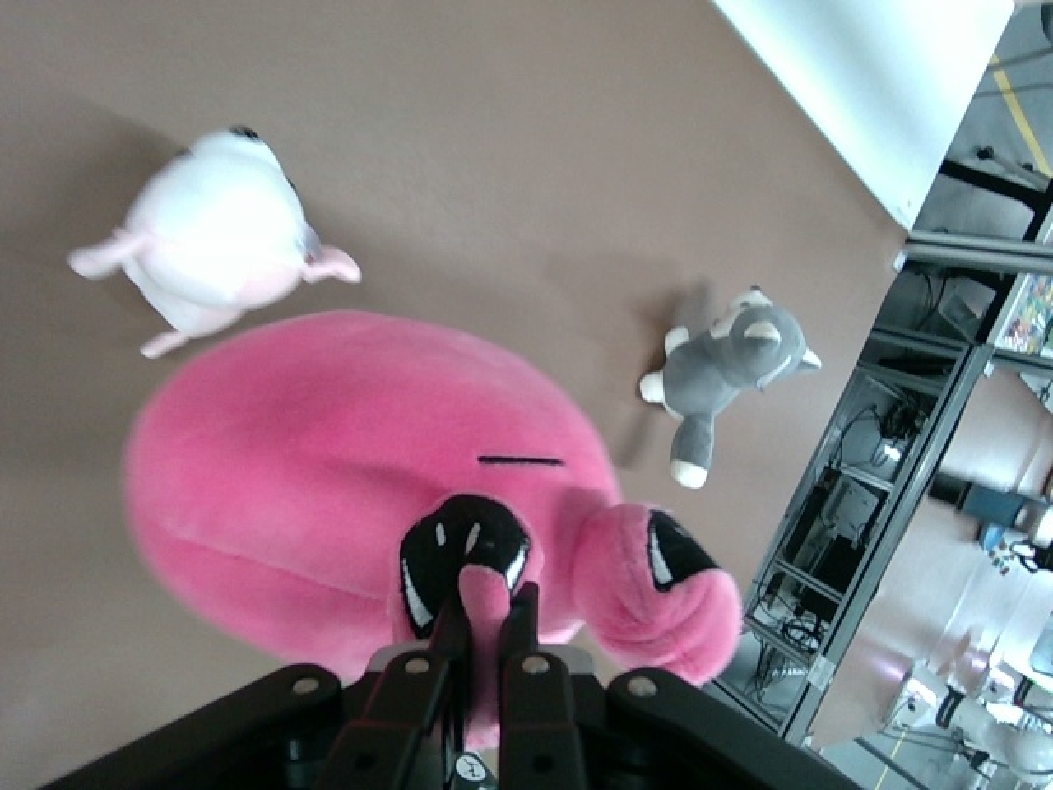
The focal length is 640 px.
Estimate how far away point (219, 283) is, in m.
0.39
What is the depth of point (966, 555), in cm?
199.7
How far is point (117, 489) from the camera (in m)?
0.54
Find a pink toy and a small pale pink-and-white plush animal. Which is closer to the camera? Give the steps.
Pink toy: at (338, 469), depth ≈ 19.6 cm
Small pale pink-and-white plush animal: at (218, 242), depth ≈ 37.3 cm
Depths: 19.6 < 37.3
Closer to the camera: pink toy
